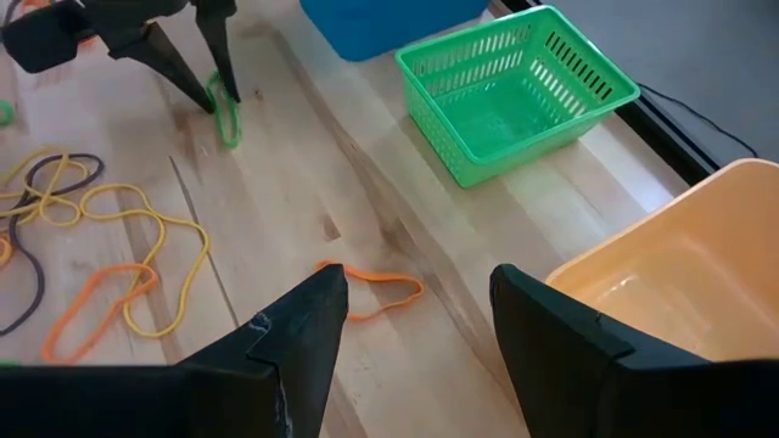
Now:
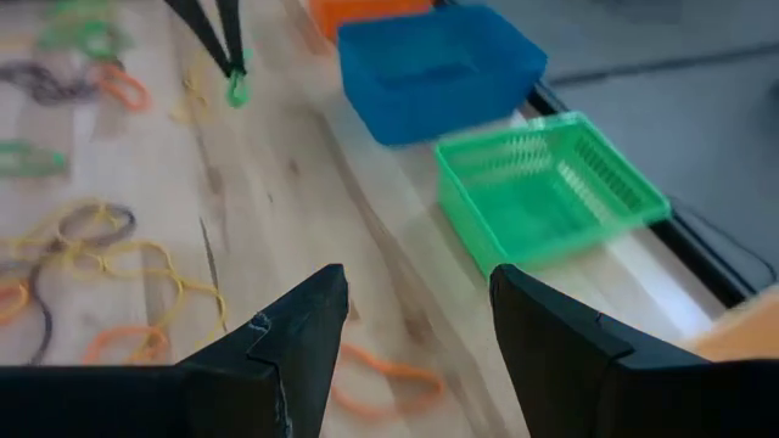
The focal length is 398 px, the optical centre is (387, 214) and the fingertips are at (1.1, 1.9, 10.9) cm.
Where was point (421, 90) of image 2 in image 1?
out of view
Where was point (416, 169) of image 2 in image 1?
[382, 81]
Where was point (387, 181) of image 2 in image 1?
[355, 98]
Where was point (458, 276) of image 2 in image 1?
[431, 184]
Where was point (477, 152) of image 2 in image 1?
[442, 56]
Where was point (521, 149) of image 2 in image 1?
[489, 48]
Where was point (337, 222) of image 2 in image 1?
[308, 145]
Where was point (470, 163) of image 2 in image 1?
[435, 69]
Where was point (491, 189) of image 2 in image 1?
[459, 94]
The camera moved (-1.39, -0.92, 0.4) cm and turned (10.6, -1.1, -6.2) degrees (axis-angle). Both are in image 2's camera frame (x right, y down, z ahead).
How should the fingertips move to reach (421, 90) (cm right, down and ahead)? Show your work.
Same point in image 1: out of view, so can't triangulate
Depth ~ 33.2 cm
Right of the camera = (x - centre x) * depth / focal length = (421 - 387) * 33.2 / 398 = 2.8 cm
Down from the camera = (y - centre y) * depth / focal length = (90 - 214) * 33.2 / 398 = -10.3 cm
Offset = (right, down, depth) - fingertips = (2.8, -10.3, 33.2) - (1.1, 1.9, 10.9) = (1.7, -12.2, 22.3) cm
Between the fingers? no
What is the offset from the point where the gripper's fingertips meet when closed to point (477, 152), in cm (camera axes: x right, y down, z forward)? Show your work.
Same point in image 1: (442, 56)
Lens distortion: small
With the camera's turn undone = (442, 56) rotated by (-10.6, 1.1, 6.2) degrees = (459, 143)
Shift in x = 459 - 477 = -18 px
Pixels from centre = 459 - 387 = 72 px
Depth = (focal length * move right - pixels from centre * move ahead) / shift = (398 * (-1.39) - 72 * 0.4) / (-18) = (-553.22 - 28.8) / (-18) = -582.02 / (-18) = 32.3 cm
Right of the camera = (x - centre x) * depth / focal length = (477 - 387) * 32.3 / 398 = 7.3 cm
Down from the camera = (y - centre y) * depth / focal length = (152 - 214) * 32.3 / 398 = -5.0 cm
Offset = (right, down, depth) - fingertips = (7.3, -5.0, 32.3) - (1.1, 1.9, 10.9) = (6.2, -6.9, 21.4) cm
Between the fingers? no
